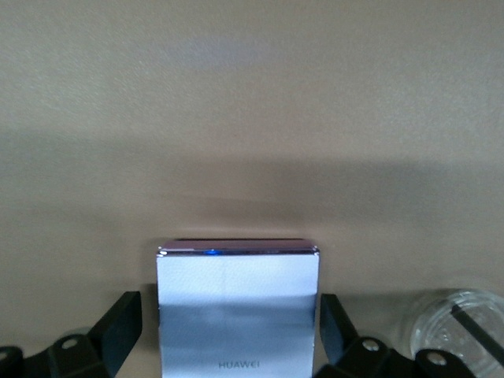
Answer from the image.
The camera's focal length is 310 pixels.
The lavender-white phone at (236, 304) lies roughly 2.0 cm from the fingertips.
